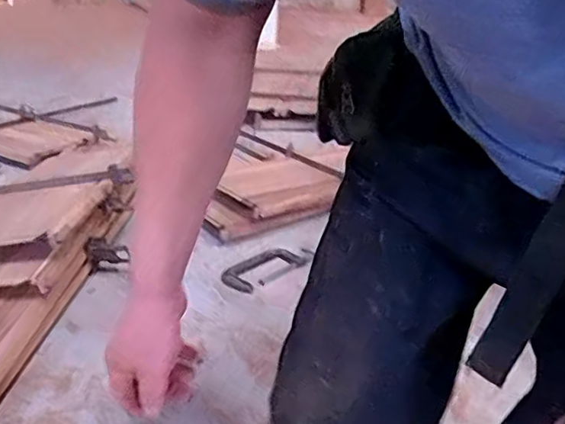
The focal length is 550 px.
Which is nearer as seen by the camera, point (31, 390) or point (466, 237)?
point (466, 237)

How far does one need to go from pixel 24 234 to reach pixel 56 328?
233mm

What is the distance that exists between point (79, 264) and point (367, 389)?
100.8 centimetres

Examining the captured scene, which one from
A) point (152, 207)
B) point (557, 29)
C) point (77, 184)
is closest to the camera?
point (557, 29)

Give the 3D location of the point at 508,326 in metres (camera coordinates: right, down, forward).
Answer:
(0.170, 0.086, 0.425)

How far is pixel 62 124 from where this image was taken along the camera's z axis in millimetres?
2310

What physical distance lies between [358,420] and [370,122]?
0.282 m

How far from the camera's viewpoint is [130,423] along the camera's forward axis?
103.8cm

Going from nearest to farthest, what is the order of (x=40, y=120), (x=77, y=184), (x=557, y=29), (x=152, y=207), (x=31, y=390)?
(x=557, y=29), (x=152, y=207), (x=31, y=390), (x=77, y=184), (x=40, y=120)

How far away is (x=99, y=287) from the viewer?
1.382 m

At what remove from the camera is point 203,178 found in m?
0.447

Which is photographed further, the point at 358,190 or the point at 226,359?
the point at 226,359

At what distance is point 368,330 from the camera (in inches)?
19.92

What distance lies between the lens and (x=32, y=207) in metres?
1.297

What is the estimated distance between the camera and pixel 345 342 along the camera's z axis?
0.503 metres

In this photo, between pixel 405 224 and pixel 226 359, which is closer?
pixel 405 224

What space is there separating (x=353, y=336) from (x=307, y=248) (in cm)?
114.0

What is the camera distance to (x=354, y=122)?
1.710ft

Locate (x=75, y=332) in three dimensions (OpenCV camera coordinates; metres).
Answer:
(-0.486, 0.283, 1.267)

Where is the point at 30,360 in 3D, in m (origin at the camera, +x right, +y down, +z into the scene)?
(-0.548, 0.323, 1.166)

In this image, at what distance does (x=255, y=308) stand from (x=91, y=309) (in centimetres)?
40.4

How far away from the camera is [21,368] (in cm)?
114.1

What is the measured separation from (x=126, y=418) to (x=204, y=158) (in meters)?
0.798
